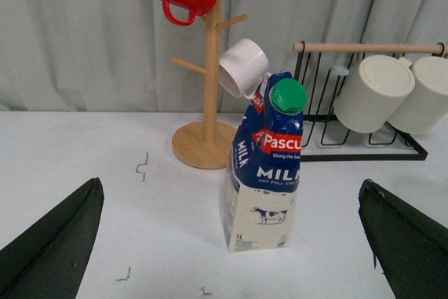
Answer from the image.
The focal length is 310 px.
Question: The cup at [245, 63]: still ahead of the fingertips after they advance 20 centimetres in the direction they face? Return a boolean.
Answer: True

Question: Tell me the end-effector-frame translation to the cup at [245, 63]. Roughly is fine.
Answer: Go 6 centimetres right, 10 centimetres down and 36 centimetres forward.

